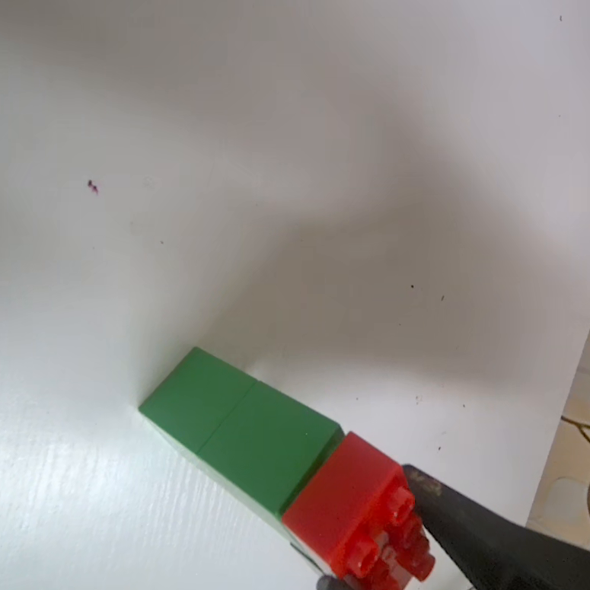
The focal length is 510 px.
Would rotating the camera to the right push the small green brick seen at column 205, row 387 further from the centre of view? yes
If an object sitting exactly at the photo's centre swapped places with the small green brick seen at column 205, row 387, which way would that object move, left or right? left
